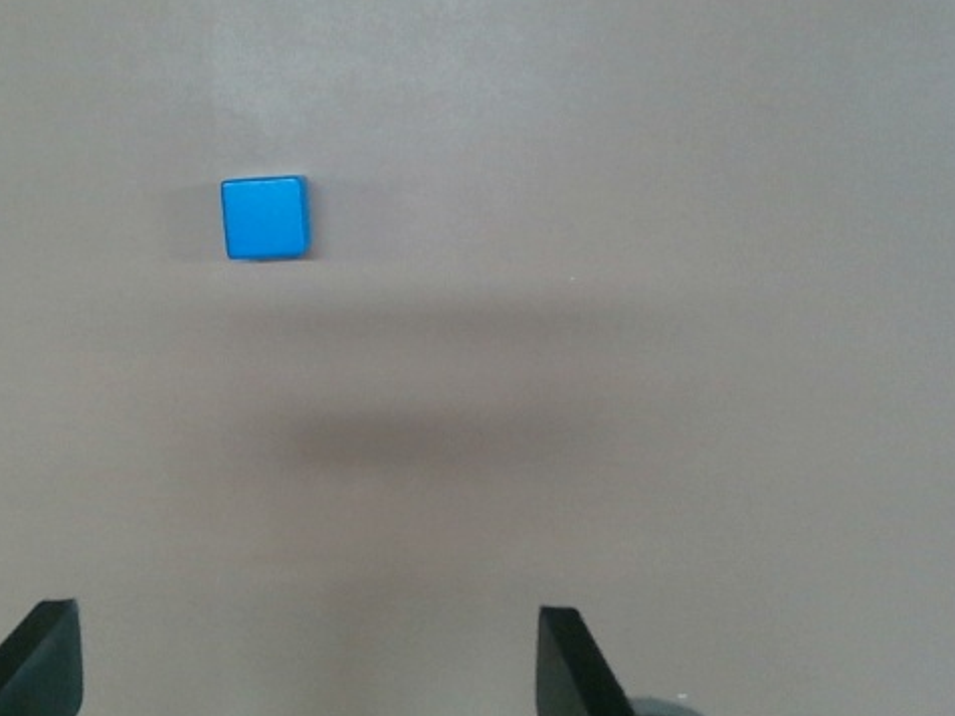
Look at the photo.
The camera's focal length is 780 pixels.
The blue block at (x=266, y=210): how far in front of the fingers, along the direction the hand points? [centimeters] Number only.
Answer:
34
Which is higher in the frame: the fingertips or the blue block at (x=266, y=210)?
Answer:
the blue block at (x=266, y=210)
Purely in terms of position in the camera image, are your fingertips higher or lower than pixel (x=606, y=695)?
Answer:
higher
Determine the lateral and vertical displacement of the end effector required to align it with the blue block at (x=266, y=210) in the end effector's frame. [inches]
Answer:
2 left, 4 up
